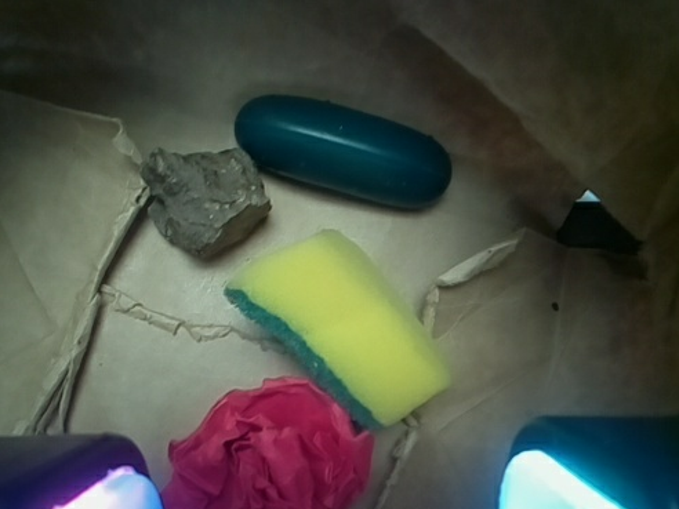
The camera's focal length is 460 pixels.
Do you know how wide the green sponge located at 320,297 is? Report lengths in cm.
3.2

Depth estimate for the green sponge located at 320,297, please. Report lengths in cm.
11.9

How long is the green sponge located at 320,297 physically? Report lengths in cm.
5.7

